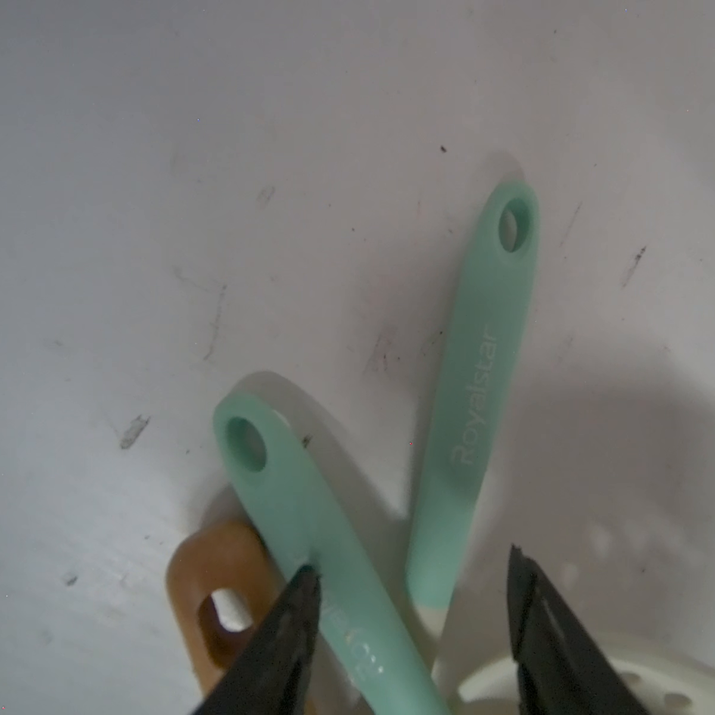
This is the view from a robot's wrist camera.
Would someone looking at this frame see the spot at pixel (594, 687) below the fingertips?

yes

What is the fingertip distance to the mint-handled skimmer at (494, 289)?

about 0.070 m

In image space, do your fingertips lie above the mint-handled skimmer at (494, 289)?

no

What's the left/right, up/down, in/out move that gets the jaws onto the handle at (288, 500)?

left by 0.031 m, up by 0.013 m and forward by 0.010 m

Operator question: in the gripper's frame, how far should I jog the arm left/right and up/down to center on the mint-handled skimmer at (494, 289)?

right by 0.021 m and up by 0.053 m

